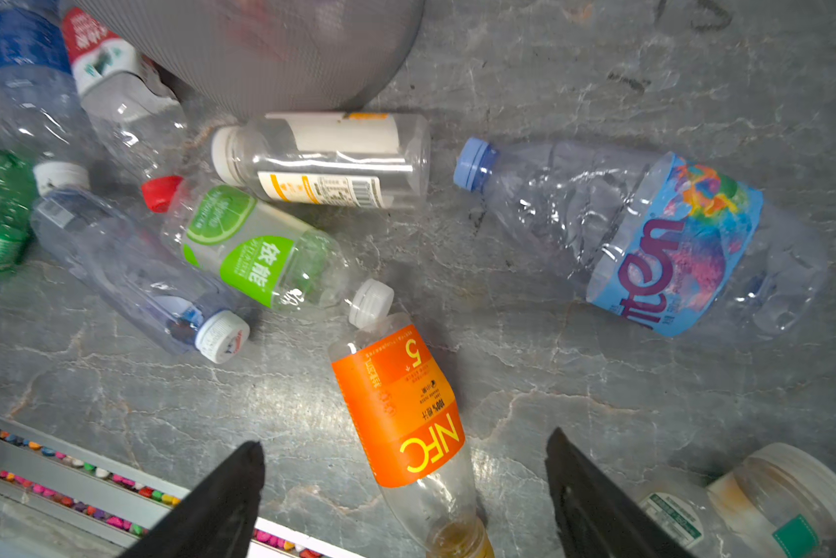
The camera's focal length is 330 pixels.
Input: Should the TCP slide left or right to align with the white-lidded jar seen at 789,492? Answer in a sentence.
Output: Compared with the jaws, the white-lidded jar seen at 789,492 is off to the right.
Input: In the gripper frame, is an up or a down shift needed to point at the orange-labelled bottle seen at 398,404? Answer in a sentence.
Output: In gripper coordinates, pointing straight at the orange-labelled bottle seen at 398,404 requires the gripper to move down.
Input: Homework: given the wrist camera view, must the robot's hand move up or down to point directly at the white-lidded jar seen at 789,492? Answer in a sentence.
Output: Aiming the end effector at the white-lidded jar seen at 789,492 requires, in the camera image, a move down.
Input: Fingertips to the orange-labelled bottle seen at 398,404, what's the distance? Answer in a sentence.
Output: Measured at the fingertips, my distance to the orange-labelled bottle seen at 398,404 is 102 millimeters.
